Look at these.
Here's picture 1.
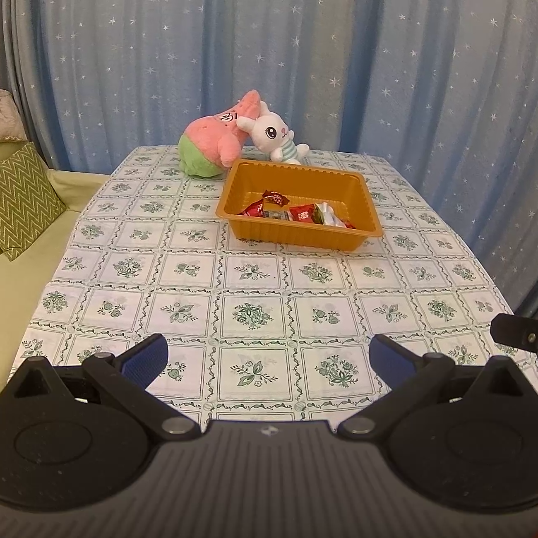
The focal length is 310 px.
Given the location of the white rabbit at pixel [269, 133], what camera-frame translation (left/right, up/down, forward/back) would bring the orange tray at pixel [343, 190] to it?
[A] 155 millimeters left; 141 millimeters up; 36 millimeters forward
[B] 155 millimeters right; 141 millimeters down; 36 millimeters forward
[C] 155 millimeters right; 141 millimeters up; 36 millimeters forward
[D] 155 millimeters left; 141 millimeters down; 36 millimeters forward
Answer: A
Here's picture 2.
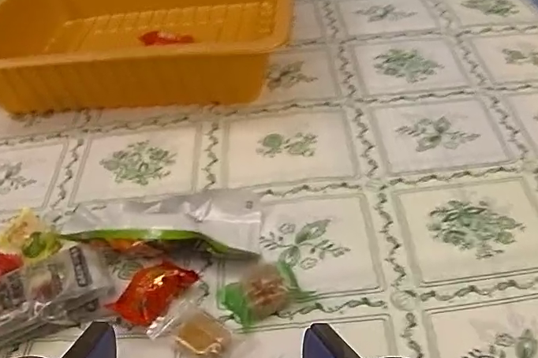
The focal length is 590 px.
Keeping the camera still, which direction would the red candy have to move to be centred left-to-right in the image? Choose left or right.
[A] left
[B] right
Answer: B
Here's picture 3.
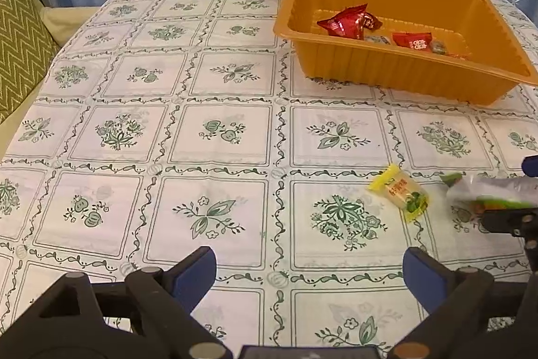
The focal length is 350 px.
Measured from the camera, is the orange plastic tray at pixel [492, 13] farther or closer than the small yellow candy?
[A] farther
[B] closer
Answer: A
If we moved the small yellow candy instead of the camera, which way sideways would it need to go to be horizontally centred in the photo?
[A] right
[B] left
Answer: B
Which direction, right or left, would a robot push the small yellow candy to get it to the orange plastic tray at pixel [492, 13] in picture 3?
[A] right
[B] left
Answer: A
